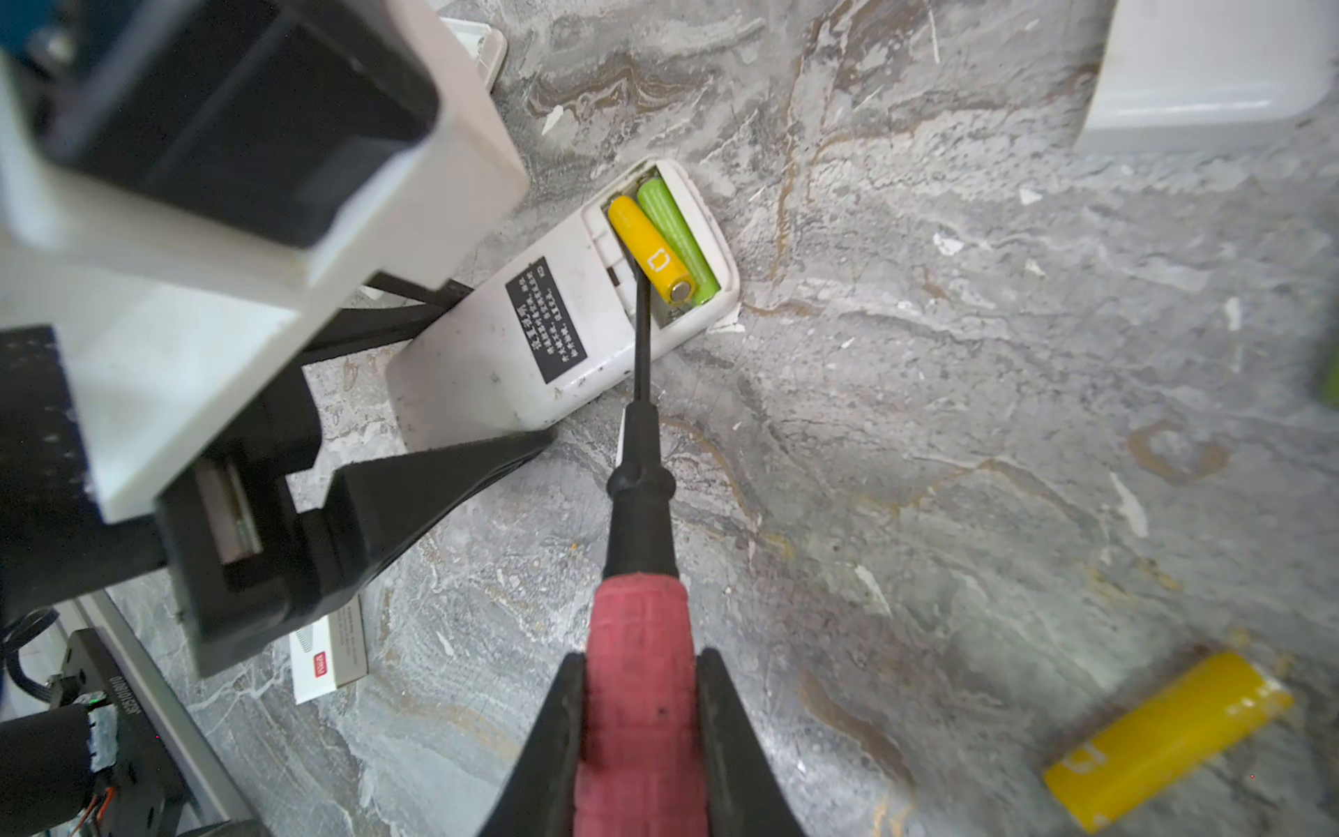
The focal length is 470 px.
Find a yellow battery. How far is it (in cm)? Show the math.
Location: (667, 271)
Endpoints: (612, 202), (687, 300)
Span in the image = √((687 − 612)² + (300 − 202)²) = 123 px
True span ≈ 3.8 cm
Depth = focal length × true span ÷ span in the image = 470 × 3.8 ÷ 123 = 14.5 cm
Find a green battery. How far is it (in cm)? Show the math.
Location: (657, 204)
Endpoints: (645, 182), (708, 299)
Span in the image = √((708 − 645)² + (299 − 182)²) = 133 px
True span ≈ 4.0 cm
Depth = focal length × true span ÷ span in the image = 470 × 4.0 ÷ 133 = 14.1 cm
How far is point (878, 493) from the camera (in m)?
0.123
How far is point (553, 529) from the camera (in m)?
0.170
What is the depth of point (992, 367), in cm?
11.5
